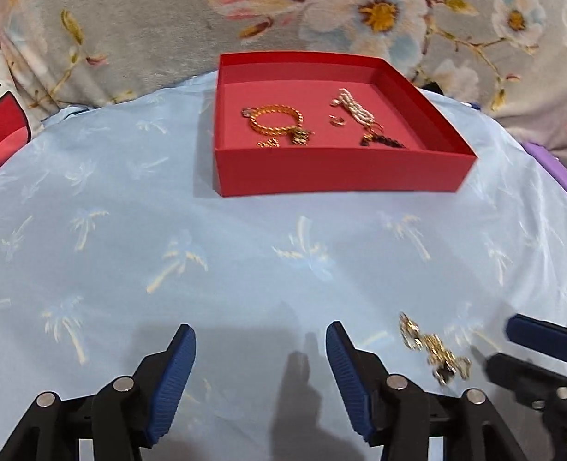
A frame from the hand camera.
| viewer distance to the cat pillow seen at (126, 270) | not found |
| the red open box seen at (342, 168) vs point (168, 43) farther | point (168, 43) |
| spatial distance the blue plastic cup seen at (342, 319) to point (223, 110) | can't see any blue plastic cup |
